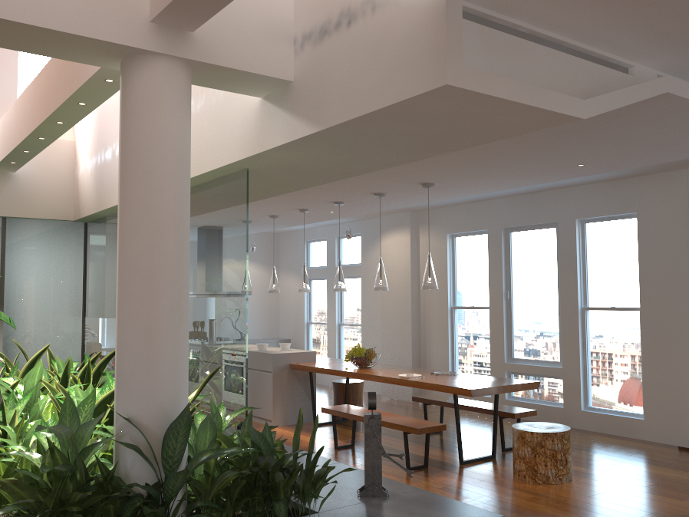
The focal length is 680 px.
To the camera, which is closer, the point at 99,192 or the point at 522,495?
the point at 522,495

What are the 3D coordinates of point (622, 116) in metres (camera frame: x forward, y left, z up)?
(4.04, -1.66, 0.85)

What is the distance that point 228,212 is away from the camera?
4.42 metres

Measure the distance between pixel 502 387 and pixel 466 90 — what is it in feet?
12.1

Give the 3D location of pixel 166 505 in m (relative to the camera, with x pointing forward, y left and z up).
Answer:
(2.97, 0.77, -1.07)

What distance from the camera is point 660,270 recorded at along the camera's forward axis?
6.81 metres

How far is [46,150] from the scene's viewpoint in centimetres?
686

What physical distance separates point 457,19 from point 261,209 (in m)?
5.62

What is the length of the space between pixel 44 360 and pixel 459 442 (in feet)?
13.6

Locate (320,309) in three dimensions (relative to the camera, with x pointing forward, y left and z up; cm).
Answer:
(1198, 42, -90)

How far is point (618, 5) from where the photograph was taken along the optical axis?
9.56 feet

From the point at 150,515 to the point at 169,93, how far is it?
1.85 metres

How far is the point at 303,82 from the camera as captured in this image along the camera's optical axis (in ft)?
11.3

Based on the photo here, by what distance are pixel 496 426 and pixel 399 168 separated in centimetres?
253

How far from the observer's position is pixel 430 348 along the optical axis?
951 centimetres

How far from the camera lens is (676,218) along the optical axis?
6691mm

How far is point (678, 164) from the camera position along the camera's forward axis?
21.0 feet

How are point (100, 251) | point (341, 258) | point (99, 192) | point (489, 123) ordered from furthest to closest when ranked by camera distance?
point (341, 258), point (100, 251), point (99, 192), point (489, 123)

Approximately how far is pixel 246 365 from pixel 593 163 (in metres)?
3.21

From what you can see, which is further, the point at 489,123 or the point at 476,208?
the point at 476,208

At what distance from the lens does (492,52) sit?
9.68 ft

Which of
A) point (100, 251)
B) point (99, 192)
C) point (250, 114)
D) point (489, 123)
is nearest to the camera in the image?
point (489, 123)

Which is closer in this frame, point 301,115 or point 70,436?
point 70,436
